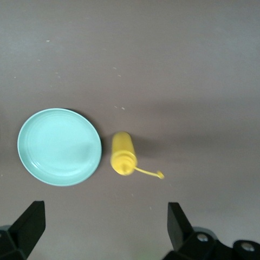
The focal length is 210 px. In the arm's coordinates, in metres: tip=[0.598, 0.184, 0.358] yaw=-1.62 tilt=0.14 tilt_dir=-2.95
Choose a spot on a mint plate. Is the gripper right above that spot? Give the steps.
Mint plate: at (59, 146)
Spot straight below the gripper: (110, 118)
Offset right in the picture: about -0.131 m
Offset up in the picture: about -0.068 m
Picture right, in the arm's axes = (cos(yaw), sin(yaw)) = (cos(-1.62), sin(-1.62)) = (-0.049, -0.999)
Picture up, in the arm's axes = (-sin(yaw), cos(yaw)) = (0.999, -0.049)
Move = offset right * picture right + offset up * picture up = -0.131 * (-0.049, -0.999) + (-0.068) * (0.999, -0.049) = (-0.062, 0.134) m
Target = tip + move = (0.598, 0.184) + (-0.062, 0.134) = (0.536, 0.318) m
Distance to move = sqrt((-0.062)^2 + 0.134^2) = 0.148 m
Lined up (within 0.02 m)? 0.148 >= 0.02, so no
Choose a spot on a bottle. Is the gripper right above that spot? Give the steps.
Bottle: at (123, 154)
Spot straight below the gripper: (110, 118)
Offset right in the picture: about 0.023 m
Offset up in the picture: about -0.039 m
Picture right, in the arm's axes = (cos(yaw), sin(yaw)) = (cos(-1.62), sin(-1.62)) = (-0.049, -0.999)
Picture up, in the arm's axes = (-sin(yaw), cos(yaw)) = (0.999, -0.049)
Move = offset right * picture right + offset up * picture up = 0.023 * (-0.049, -0.999) + (-0.039) * (0.999, -0.049) = (-0.040, -0.021) m
Target = tip + move = (0.598, 0.184) + (-0.040, -0.021) = (0.558, 0.163) m
Distance to move = sqrt((-0.040)^2 + (-0.021)^2) = 0.045 m
Lined up (within 0.02 m)? 0.045 >= 0.02, so no
